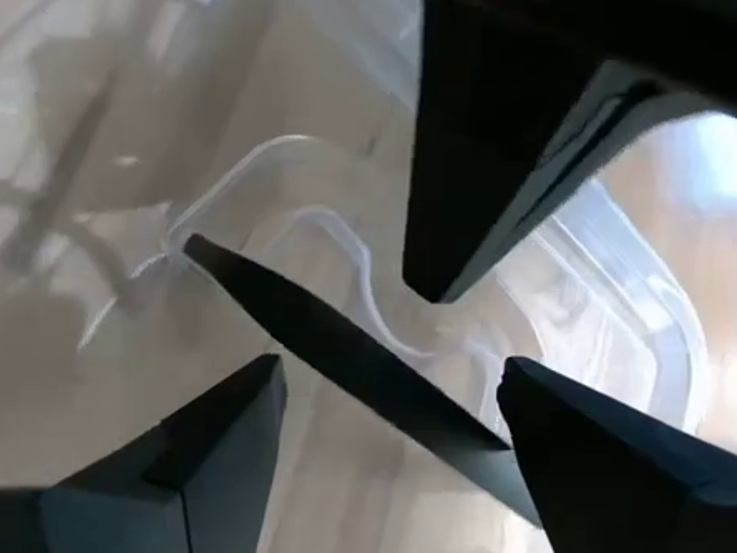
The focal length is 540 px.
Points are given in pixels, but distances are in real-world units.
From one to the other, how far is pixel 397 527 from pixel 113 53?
0.126 m

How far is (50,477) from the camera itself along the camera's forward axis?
93 mm

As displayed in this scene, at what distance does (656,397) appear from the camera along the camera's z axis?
8.16 inches

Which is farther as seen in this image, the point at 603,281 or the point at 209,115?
the point at 603,281

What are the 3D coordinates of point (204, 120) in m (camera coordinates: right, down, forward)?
(-0.037, -0.035, 0.119)

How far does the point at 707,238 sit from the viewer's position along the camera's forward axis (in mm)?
249

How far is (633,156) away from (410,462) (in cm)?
16.0

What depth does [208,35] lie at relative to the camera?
123mm

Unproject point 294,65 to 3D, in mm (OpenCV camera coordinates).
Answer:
(-19, -53, 135)

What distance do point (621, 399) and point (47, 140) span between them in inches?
7.57

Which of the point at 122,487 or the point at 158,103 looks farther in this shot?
the point at 158,103

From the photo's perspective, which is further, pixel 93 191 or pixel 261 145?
pixel 261 145

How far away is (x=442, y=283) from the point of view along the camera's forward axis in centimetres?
11.4

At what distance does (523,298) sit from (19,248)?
0.137 meters

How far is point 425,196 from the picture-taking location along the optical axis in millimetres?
106

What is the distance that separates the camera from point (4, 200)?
9.5 cm

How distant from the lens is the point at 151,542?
0.165 ft

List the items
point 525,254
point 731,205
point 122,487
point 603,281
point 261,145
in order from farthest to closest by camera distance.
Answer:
point 731,205, point 603,281, point 525,254, point 261,145, point 122,487

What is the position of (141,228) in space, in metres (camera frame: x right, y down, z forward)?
(-0.046, -0.010, 0.108)

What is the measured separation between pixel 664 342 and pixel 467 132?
164 mm

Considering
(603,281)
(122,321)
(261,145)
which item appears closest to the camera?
(122,321)

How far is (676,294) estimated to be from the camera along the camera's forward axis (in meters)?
0.227
